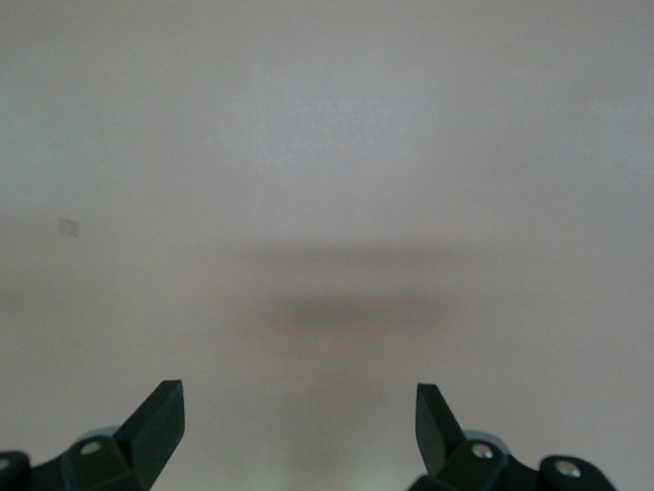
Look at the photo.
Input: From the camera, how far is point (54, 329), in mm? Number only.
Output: 605
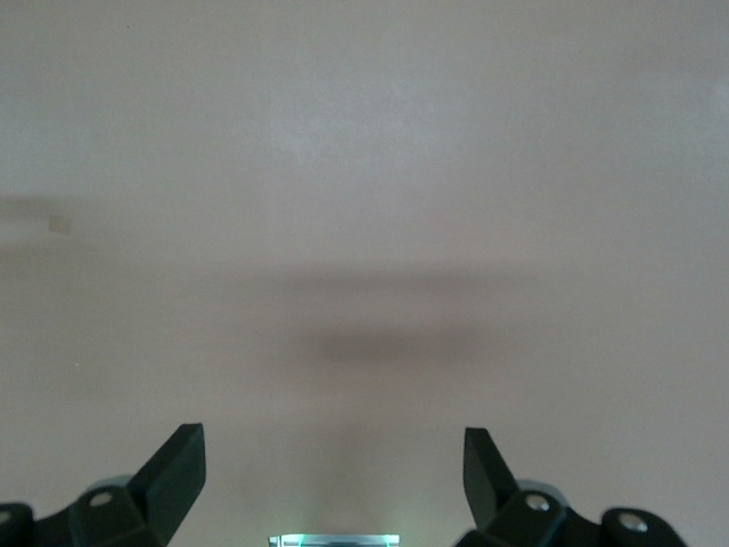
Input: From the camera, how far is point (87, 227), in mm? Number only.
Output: 571
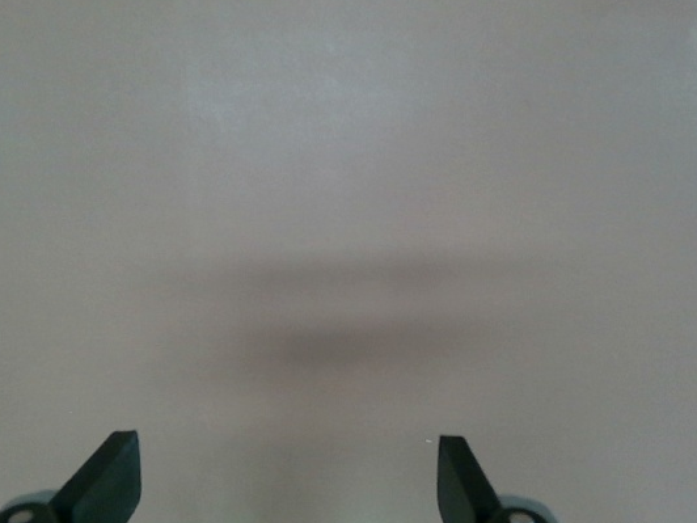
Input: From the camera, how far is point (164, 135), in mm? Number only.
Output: 552
